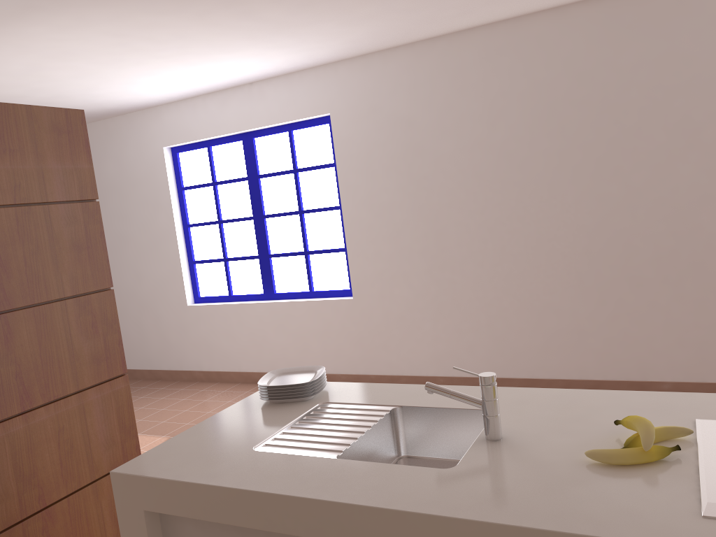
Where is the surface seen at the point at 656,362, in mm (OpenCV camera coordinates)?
(1882, 594, 3914)

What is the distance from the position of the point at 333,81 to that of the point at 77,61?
1759mm

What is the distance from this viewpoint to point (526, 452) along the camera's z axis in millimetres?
1508

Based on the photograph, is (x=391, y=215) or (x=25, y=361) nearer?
(x=25, y=361)

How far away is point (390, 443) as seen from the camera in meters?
1.93

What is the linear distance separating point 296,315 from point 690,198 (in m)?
2.97

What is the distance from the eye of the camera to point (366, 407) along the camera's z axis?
1.99m

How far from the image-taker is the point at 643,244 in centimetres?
384

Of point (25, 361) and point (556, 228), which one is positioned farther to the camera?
point (556, 228)

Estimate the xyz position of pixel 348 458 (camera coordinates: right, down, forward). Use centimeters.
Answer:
(-3, 52, 169)

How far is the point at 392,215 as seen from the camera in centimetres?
459

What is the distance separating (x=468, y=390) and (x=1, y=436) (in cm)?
174

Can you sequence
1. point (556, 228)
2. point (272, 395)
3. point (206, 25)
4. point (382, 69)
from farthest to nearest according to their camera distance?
point (382, 69), point (556, 228), point (206, 25), point (272, 395)

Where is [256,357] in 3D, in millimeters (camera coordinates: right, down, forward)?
(-875, 772, 5371)

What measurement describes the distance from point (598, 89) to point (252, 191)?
2810 mm

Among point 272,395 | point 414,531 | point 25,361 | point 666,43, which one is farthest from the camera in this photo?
point 666,43

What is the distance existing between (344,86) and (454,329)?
77.7 inches

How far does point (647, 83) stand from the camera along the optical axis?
3.70 m

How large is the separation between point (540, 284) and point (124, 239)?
3868mm

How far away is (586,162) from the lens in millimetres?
3923

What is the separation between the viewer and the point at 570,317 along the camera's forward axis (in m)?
4.11

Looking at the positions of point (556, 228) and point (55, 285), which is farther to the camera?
point (556, 228)

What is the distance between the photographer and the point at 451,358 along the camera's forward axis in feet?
14.9
